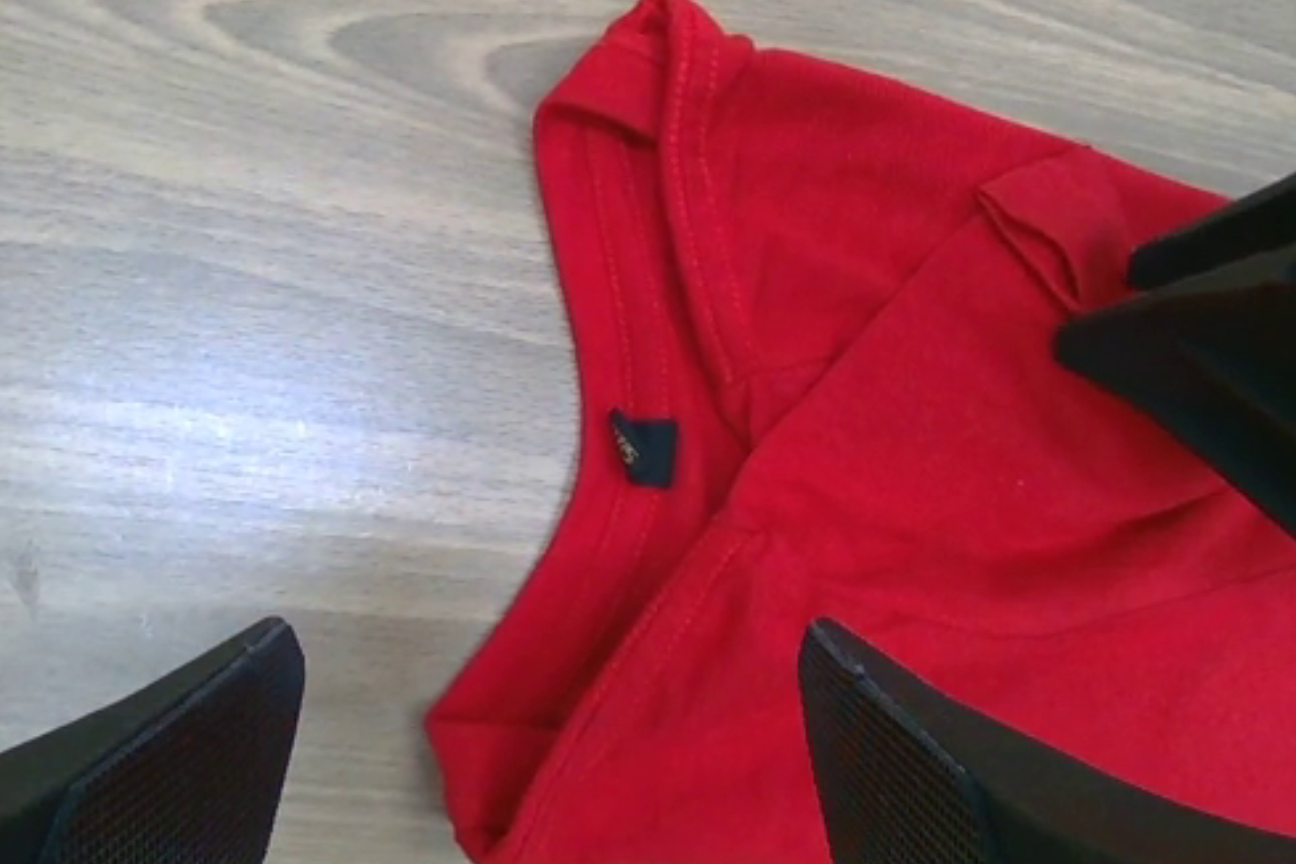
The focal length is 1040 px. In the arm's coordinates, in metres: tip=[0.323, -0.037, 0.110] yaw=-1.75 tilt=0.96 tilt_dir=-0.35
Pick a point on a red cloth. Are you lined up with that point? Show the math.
Red cloth: pixel (825, 266)
Going straight down, the gripper lands at: (463, 616)
Offset right in the image ≈ 0.088 m
Offset up in the image ≈ 0.085 m
Image right, in the arm's axes = (cos(yaw), sin(yaw)) = (cos(-1.75), sin(-1.75)) = (-0.178, -0.984)
Image up, in the arm's axes = (-sin(yaw), cos(yaw)) = (0.984, -0.178)
Move = offset right × image right + offset up × image up = 0.088 × (-0.178, -0.984) + 0.085 × (0.984, -0.178) = (0.068, -0.102) m
New position = tip + move = (0.323, -0.037) + (0.068, -0.102) = (0.391, -0.139) m
Distance to move = √(0.068² + (-0.102)²) = 0.123 m
Lined up (within 0.02 m)? 0.123 ≥ 0.02, so no
